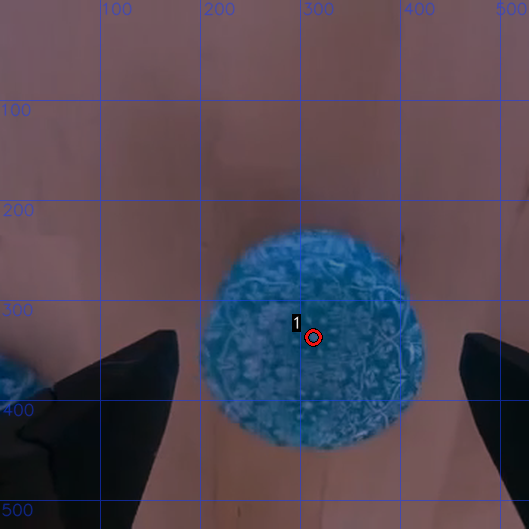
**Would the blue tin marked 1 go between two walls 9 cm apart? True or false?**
true

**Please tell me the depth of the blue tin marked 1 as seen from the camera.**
Seen from the camera, the blue tin marked 1 lies at a depth of 10.8 cm.

